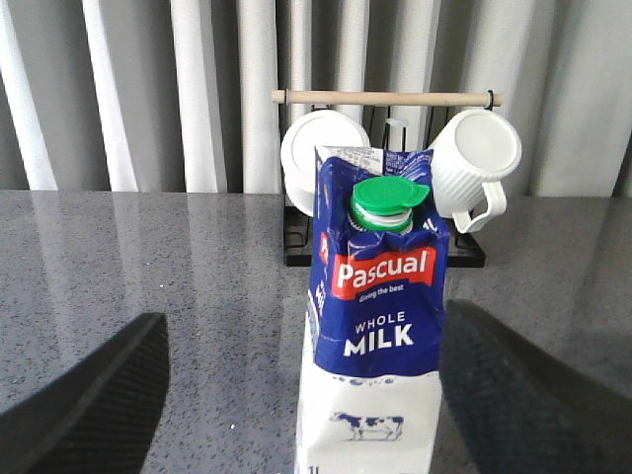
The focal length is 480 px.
### How far from the milk near (x=375, y=327) is the spot at pixel (x=156, y=349)? Measure in inches. Answer in a sentence.
The segment joining the spot at pixel (x=156, y=349) and the milk near (x=375, y=327) has a length of 5.7 inches.

### What depth would a depth sensor at the camera report for the milk near (x=375, y=327)? Measure in inches. Answer in a sentence.
From where the picture was taken, the milk near (x=375, y=327) is about 9.0 inches away.

### If I'm looking through this camera, how far away is the spot at pixel (x=167, y=125)? Measure in inches. Answer in a sentence.
The camera is separated from the spot at pixel (x=167, y=125) by 26.8 inches.

### Compared to the spot at pixel (x=156, y=349), how much farther from the lens is the spot at pixel (x=35, y=378)? Measure in inches. Answer in a sentence.
The difference in camera distance, the spot at pixel (x=35, y=378) minus the spot at pixel (x=156, y=349), is 10.8 inches.

### Tell me which of the spot at pixel (x=355, y=384) and the spot at pixel (x=45, y=345) sits nearer to the lens. Answer in a sentence.
Comparing how far the spot at pixel (x=355, y=384) and the spot at pixel (x=45, y=345) are from the camera, the nearer is the spot at pixel (x=355, y=384).

### Work out how far the spot at pixel (x=508, y=247) is from the camera's viewpoint. Measure in inches. Answer in a sentence.
The estimated depth of the spot at pixel (x=508, y=247) from the camera is 23.4 inches.

### What's the depth to the spot at pixel (x=407, y=384)? Measure in inches. Answer in a sentence.
The spot at pixel (x=407, y=384) lies at roughly 9.4 inches from the camera.

### How far do you reckon the spot at pixel (x=45, y=345) is from the spot at pixel (x=35, y=378)? Measure in inches. Answer in a sentence.
Measured in 3D, the distance from the spot at pixel (x=45, y=345) to the spot at pixel (x=35, y=378) is 1.5 inches.

